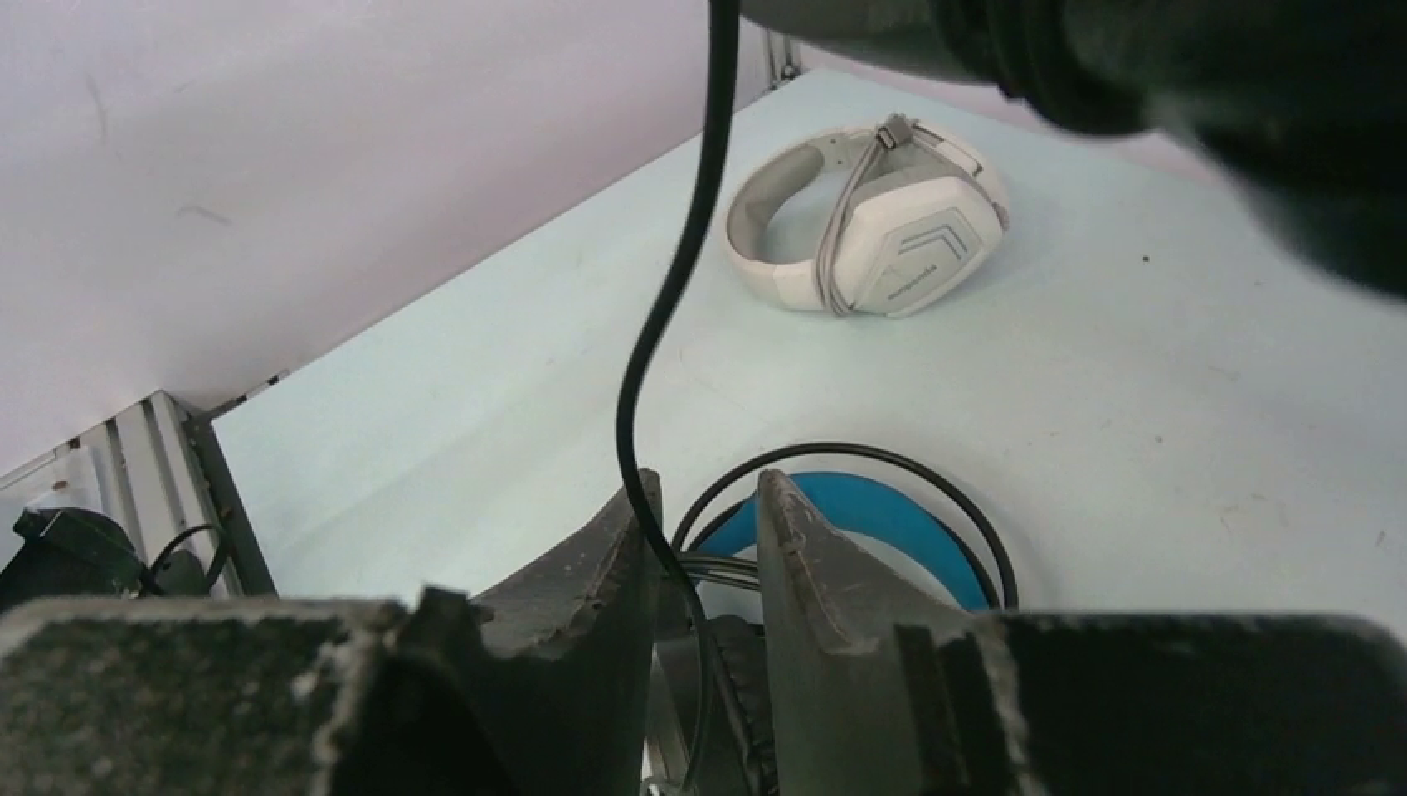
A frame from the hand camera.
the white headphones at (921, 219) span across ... 18.3 cm
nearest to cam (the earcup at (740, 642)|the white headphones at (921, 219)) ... the earcup
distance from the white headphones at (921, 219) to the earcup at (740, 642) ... 29.1 cm
